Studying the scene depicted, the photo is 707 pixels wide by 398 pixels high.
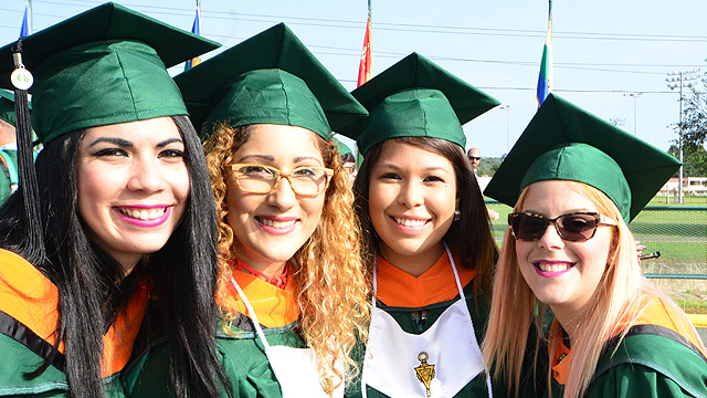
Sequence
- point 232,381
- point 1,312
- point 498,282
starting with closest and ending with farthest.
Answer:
point 1,312 < point 232,381 < point 498,282

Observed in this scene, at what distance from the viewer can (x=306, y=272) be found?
2529mm

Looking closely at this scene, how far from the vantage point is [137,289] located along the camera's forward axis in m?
2.10

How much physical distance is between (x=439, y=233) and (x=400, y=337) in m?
0.52

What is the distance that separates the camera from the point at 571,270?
2.19 meters

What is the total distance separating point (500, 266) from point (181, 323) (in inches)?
54.0

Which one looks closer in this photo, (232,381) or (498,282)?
(232,381)

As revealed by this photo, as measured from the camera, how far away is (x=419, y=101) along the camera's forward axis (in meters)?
2.83

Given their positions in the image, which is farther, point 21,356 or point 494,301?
point 494,301

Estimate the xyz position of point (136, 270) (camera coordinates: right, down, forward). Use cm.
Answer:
(-82, 27, 215)

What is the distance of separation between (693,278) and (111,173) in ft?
24.3

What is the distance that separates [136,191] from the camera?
6.05ft

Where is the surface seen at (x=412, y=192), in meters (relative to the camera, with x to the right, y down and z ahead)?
(0.27, -0.03, 2.58)

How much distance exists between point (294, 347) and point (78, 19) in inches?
56.2

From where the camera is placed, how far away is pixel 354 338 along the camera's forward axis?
2.52 meters

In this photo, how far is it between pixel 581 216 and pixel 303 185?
1.08 m

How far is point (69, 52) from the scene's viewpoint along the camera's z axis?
6.39 ft

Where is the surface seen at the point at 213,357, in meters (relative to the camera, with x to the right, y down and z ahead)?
(-0.49, 0.56, 2.01)

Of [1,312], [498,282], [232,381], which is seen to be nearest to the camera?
[1,312]

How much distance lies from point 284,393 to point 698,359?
4.70ft

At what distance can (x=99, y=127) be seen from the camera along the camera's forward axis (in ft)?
5.93

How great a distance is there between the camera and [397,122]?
9.00ft
